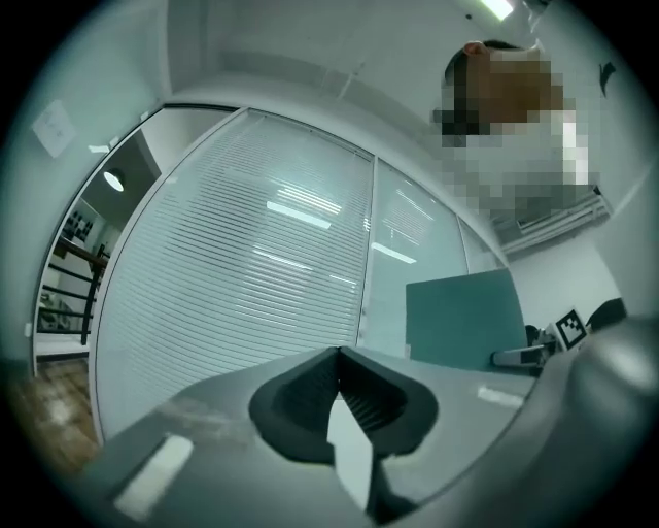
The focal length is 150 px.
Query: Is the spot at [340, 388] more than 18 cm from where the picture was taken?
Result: no
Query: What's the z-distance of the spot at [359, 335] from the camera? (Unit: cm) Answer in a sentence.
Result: Looking through the camera, the spot at [359, 335] is about 59.6 cm away.
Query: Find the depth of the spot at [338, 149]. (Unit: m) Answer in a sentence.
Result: The estimated depth of the spot at [338, 149] from the camera is 0.895 m.
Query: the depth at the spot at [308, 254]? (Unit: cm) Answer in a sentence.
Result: In this image, the depth of the spot at [308, 254] is roughly 62.3 cm.
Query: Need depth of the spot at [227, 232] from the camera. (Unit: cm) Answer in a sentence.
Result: Measured from the camera, the spot at [227, 232] is 52.2 cm away.
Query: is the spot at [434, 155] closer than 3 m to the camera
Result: yes
